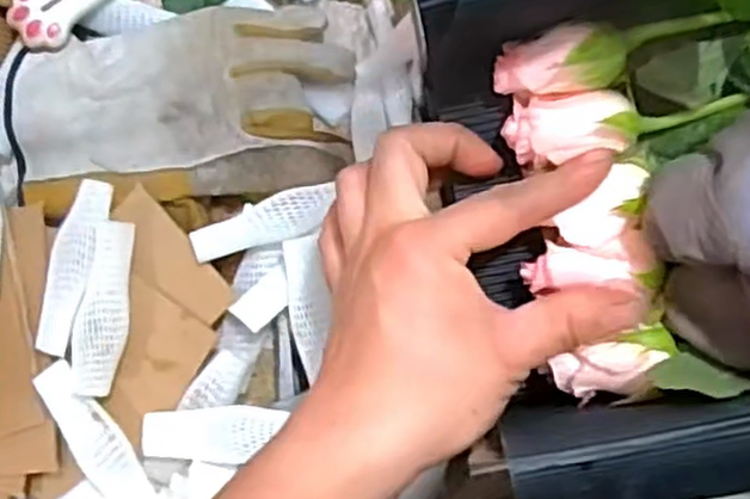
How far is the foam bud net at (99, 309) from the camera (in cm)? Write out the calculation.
Endpoints: (121, 221), (86, 397)
Physical span: about 9.2 cm
Span in the image = sqrt((121 - 86)^2 + (397 - 221)^2) = 179 px
Focal length: about 850 px
Depth = focal length * physical span / span in the image = 850 * 9.2 / 179 = 43.7 cm
